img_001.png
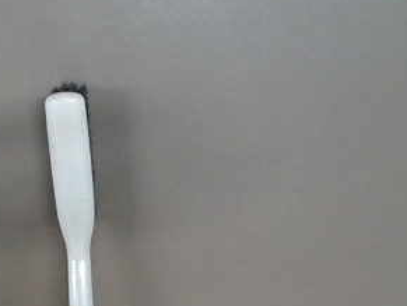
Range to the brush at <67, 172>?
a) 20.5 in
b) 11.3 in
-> a)
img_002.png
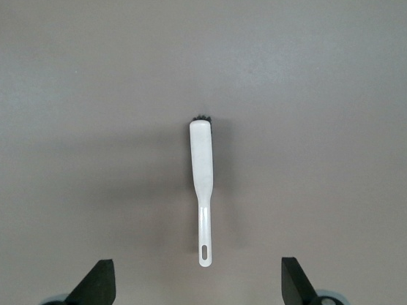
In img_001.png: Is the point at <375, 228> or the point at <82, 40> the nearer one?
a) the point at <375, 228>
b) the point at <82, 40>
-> b)
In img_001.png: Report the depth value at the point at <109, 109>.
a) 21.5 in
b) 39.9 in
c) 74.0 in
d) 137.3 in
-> a)
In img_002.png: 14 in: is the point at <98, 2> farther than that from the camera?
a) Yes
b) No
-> a)
